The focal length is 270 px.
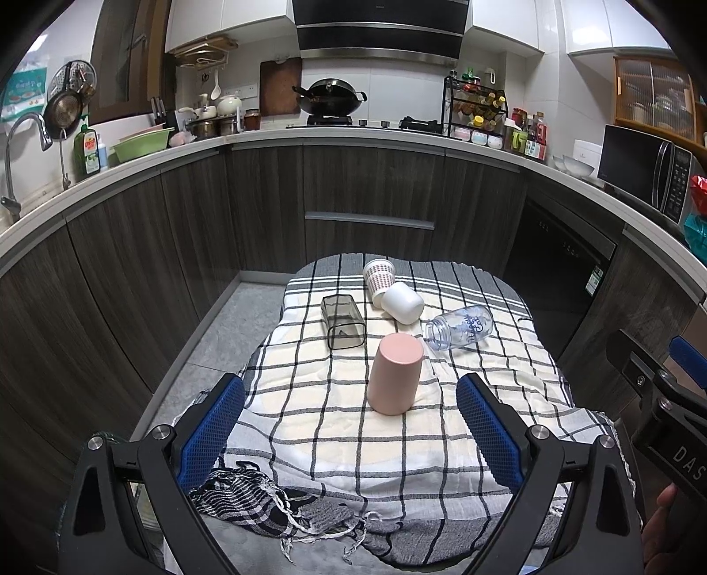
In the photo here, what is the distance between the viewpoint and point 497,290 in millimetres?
648

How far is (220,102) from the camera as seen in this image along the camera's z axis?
1.174 m

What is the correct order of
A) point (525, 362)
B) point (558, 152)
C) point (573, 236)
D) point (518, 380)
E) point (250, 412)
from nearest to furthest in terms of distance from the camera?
point (250, 412), point (518, 380), point (525, 362), point (573, 236), point (558, 152)

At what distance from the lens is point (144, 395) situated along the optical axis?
69.8cm

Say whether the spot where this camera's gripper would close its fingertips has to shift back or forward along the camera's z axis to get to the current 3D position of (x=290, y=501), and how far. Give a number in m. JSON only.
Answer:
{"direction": "forward", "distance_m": 0.067}

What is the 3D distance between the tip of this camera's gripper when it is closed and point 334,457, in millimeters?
250

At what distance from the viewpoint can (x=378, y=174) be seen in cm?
105.7

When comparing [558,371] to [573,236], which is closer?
[558,371]

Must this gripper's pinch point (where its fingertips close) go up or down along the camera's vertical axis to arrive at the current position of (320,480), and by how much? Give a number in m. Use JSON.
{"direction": "down", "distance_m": 0.189}

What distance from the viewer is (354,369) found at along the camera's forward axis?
438mm

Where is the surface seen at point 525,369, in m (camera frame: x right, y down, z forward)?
(0.336, 0.134, 0.430)

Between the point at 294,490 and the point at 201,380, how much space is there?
91.4cm

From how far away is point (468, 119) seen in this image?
3.920 feet

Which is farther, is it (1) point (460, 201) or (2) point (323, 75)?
(2) point (323, 75)

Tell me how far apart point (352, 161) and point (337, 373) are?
92.6cm

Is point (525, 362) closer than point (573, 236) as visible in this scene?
Yes

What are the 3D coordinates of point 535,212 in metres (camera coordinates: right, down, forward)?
(0.774, -0.366, 0.898)

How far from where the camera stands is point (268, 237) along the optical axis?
4.260 feet

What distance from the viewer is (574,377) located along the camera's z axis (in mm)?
607

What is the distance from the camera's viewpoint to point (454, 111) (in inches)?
46.71

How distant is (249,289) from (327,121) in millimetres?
984

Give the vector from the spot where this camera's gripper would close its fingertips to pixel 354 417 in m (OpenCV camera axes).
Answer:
(0.007, 0.133, 0.234)

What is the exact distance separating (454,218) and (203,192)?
110.6cm

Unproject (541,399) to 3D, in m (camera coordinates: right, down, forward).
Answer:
(0.340, 0.176, 0.372)

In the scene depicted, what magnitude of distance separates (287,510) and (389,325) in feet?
1.307

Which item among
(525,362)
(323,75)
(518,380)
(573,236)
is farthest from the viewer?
(323,75)

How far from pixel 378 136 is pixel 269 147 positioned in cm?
47.4
